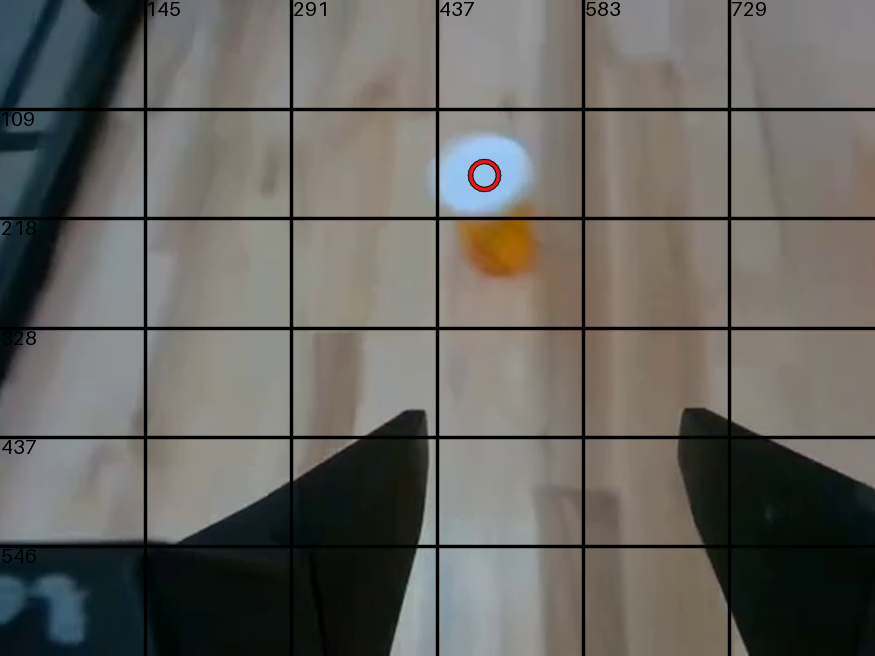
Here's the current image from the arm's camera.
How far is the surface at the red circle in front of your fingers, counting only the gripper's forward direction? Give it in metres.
Approximately 0.180 m.

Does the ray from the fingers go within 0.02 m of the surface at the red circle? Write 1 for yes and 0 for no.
0

